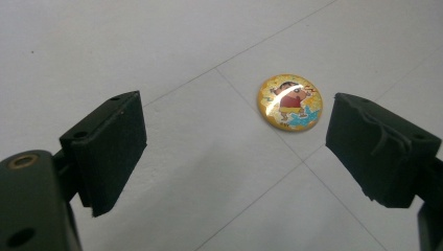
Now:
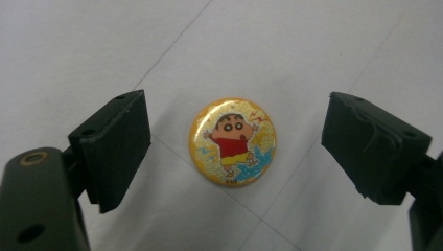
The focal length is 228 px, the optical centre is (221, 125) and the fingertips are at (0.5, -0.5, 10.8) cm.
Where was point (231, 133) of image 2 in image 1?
[290, 93]
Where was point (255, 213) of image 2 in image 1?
[298, 155]
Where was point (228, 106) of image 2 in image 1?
[290, 77]
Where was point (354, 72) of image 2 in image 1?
[387, 84]
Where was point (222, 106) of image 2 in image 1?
[285, 76]
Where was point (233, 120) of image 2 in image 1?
[293, 86]
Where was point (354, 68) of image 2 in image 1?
[387, 81]
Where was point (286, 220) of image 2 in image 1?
[324, 168]
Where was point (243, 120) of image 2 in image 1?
[300, 88]
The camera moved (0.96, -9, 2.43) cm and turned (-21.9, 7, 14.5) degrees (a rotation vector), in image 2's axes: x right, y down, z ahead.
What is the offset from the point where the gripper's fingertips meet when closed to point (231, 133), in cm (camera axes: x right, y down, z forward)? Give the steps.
In image 1: (290, 93)
Lens distortion: small
With the camera's turn undone = (290, 93) rotated by (21.9, -7, -14.5) degrees = (245, -19)
Shift in y = -19 - 133 = -152 px
Pixels from centre = -19 - 125 = -144 px
Depth = (focal length × move down - pixels from centre × move ahead) / shift = (228 × (-9) - (-144) × 2.43) / (-152) = (-2052 - (-349.92)) / (-152) = -1702.08 / (-152) = 11.2 cm
Right of the camera = (x - centre x) × depth / focal length = (231 - 221) × 11.2 / 228 = 0.5 cm
Down from the camera = (y - centre y) × depth / focal length = (133 - 125) × 11.2 / 228 = 0.4 cm
Offset = (right, down, depth) - fingertips = (0.5, 0.4, 11.2) - (0.5, -0.5, 10.8) = (0.0, 0.9, 0.4) cm
Would the fingertips close on that exact spot? yes
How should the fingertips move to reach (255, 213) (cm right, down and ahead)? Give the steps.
In image 1: (298, 155)
Lens distortion: small
With the camera's turn undone = (298, 155) rotated by (21.9, -7, -14.5) degrees = (264, 51)
Shift in y = 51 - 213 = -162 px
Pixels from centre = 51 - 125 = -74 px
Depth = (focal length × move down - pixels from centre × move ahead) / shift = (228 × (-9) - (-74) × 2.43) / (-162) = (-2052 - (-179.82)) / (-162) = -1872.18 / (-162) = 11.6 cm
Right of the camera = (x - centre x) × depth / focal length = (255 - 221) × 11.6 / 228 = 1.7 cm
Down from the camera = (y - centre y) × depth / focal length = (213 - 125) × 11.6 / 228 = 4.5 cm
Offset = (right, down, depth) - fingertips = (1.7, 4.5, 11.6) - (0.5, -0.5, 10.8) = (1.2, 5.0, 0.8) cm
Would the fingertips close on that exact spot? no
